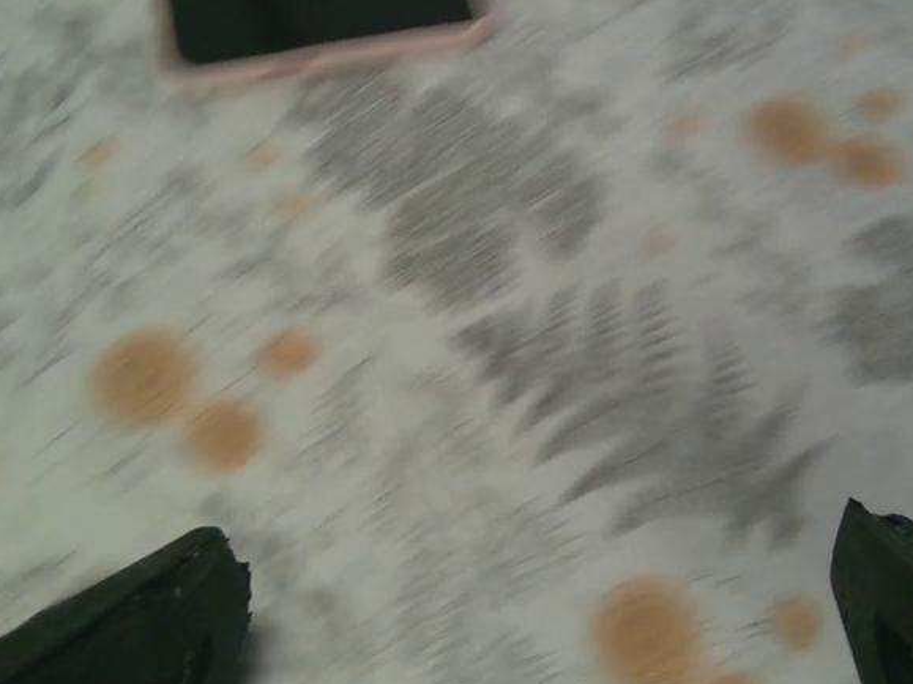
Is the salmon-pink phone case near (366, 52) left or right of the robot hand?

Left, I think.

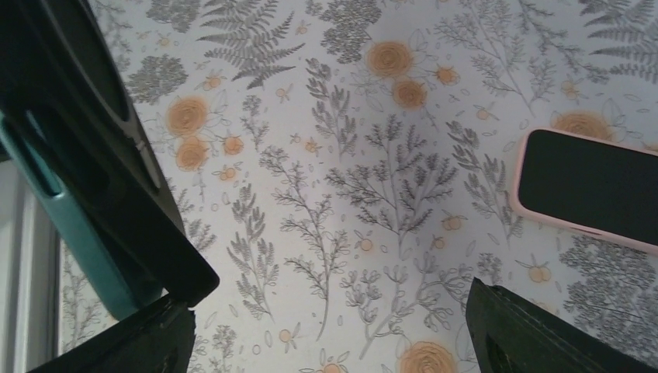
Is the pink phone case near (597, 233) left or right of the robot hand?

Right, I think.

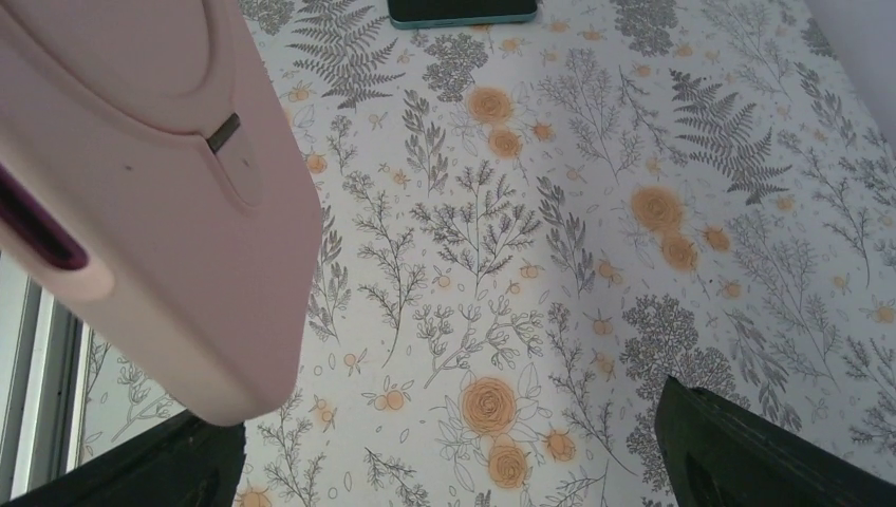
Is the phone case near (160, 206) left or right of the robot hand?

Left, I think.

